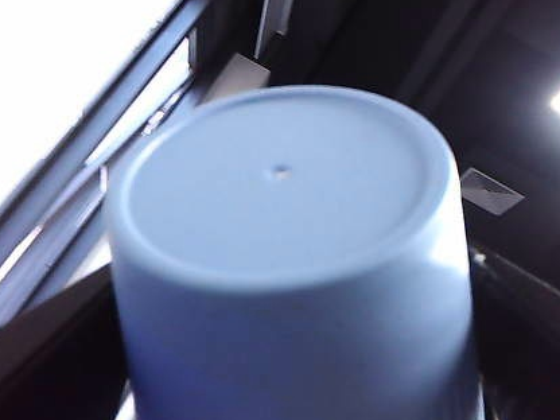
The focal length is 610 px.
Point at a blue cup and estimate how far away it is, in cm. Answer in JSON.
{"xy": [287, 272], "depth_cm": 8.1}
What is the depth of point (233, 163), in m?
0.099
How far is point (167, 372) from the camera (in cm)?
9.0
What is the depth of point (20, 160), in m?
1.309
